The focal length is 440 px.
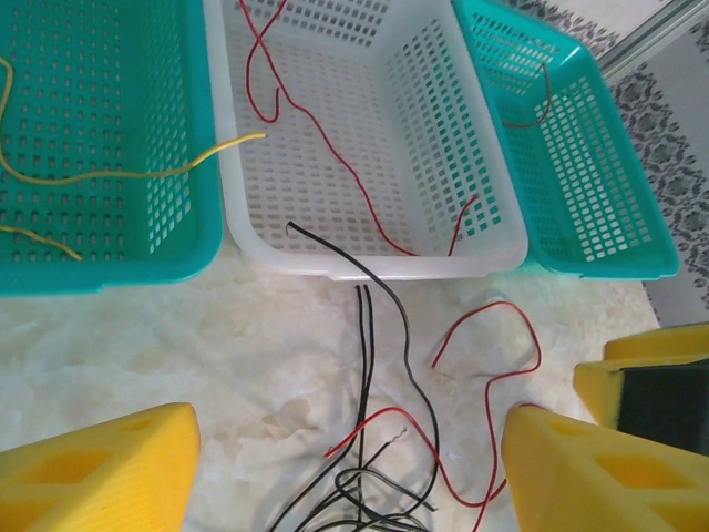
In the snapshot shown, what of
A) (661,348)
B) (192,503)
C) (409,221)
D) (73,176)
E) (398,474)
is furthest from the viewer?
(409,221)

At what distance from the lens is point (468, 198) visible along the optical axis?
1.391 ft

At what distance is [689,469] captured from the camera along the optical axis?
6.6 centimetres

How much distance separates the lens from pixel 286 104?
17.29 inches

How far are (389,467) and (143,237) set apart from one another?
0.269 meters

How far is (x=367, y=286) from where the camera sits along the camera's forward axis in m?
0.417

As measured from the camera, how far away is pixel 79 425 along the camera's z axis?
0.275 meters

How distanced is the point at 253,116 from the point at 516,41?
15.03 inches

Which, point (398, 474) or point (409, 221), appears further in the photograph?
point (409, 221)

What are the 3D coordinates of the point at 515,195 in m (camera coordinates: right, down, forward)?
(0.154, -0.068, 0.397)

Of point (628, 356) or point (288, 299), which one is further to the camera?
point (288, 299)

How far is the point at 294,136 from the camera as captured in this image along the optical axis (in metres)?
0.429

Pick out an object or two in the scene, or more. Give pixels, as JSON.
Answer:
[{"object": "yellow wire", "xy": [109, 173]}]

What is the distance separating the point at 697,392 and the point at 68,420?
338mm

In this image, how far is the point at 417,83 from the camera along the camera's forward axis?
48.3cm

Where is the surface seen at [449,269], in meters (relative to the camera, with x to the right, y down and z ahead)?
(0.077, 0.000, 0.328)

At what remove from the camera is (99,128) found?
0.344m

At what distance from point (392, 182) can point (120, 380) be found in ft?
1.044
